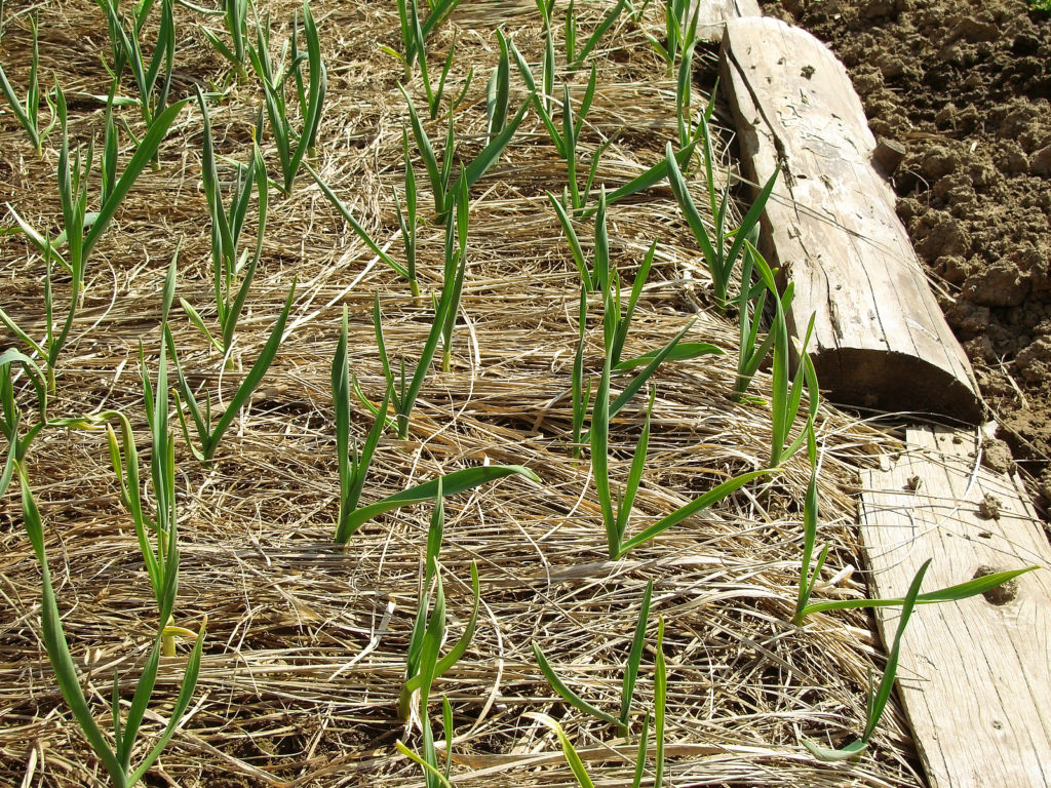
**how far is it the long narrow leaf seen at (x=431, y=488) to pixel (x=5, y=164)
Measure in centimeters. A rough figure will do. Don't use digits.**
Seventy-nine centimetres.

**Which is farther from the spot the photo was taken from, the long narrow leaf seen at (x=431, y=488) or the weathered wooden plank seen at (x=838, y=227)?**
The weathered wooden plank.

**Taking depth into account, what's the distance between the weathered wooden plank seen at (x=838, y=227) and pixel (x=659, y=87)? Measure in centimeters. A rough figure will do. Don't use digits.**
Thirty-eight centimetres.

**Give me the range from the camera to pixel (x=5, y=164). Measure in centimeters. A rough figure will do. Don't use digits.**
One hundred sixty-five centimetres.

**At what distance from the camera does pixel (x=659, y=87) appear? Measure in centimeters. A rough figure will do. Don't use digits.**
One hundred eighty-four centimetres.

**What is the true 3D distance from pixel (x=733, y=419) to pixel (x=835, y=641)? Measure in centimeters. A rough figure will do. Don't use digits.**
Twenty-six centimetres.

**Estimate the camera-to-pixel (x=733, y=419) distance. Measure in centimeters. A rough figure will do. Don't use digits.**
One hundred thirty-six centimetres.

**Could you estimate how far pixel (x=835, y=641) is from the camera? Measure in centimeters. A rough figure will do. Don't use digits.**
One hundred nineteen centimetres.

